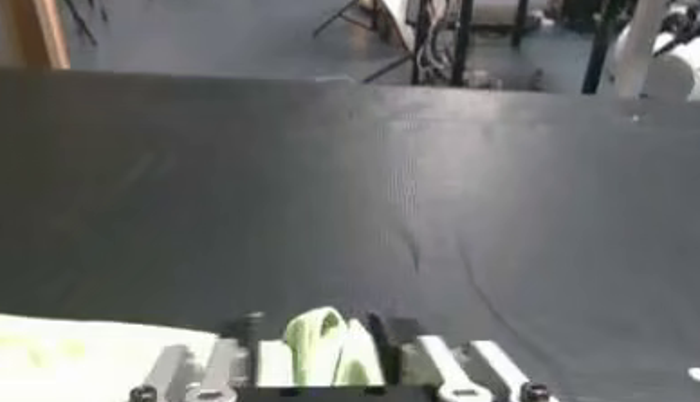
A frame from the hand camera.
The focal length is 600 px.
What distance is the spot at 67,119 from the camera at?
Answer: 46.3 cm.
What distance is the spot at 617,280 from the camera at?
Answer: 32.6 cm.
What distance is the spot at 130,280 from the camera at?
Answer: 30.3 cm.
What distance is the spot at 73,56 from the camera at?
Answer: 288.8 cm.
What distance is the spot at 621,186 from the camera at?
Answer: 41.0 cm.
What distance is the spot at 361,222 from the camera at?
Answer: 36.0 cm.
